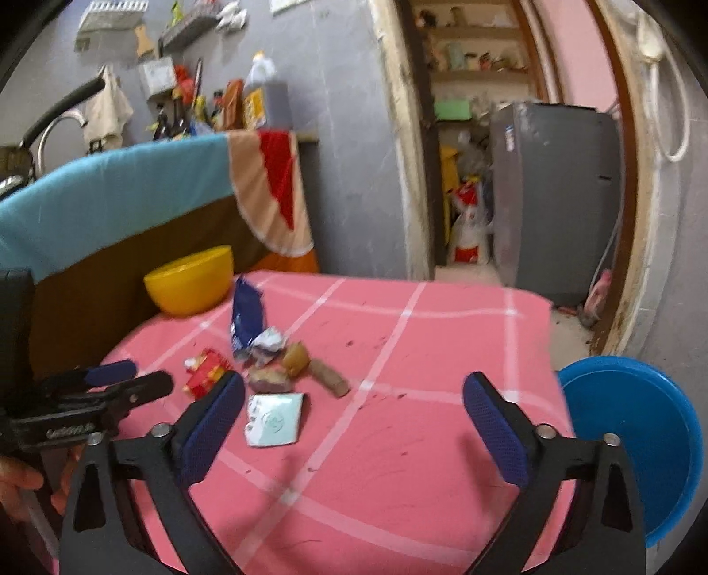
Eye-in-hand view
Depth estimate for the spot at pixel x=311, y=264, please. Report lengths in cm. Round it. 62cm
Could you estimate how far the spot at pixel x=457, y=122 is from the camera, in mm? 1332mm
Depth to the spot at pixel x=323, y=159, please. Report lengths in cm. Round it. 66cm
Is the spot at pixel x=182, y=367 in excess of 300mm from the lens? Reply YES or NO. NO
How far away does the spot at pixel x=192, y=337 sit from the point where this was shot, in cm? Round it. 28cm
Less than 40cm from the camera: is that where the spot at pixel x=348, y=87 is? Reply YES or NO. NO
